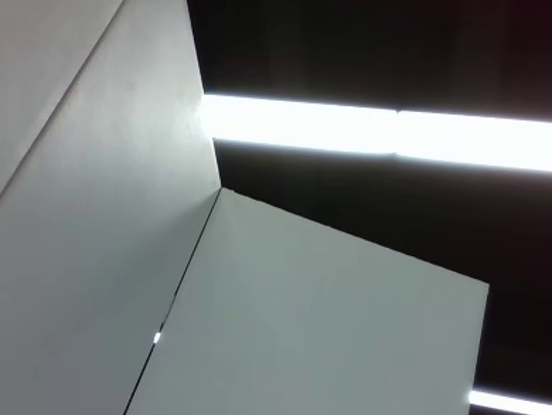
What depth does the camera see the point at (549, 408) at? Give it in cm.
Around 492.8 centimetres.
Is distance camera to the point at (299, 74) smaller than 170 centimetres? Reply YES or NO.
NO
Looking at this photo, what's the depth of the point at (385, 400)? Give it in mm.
Roughly 1088 millimetres.
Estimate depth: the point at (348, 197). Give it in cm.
Maybe 413.3 centimetres.
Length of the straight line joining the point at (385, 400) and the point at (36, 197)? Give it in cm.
Close to 54.0 centimetres.
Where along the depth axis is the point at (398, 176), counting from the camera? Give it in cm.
Looks like 391.8 centimetres.
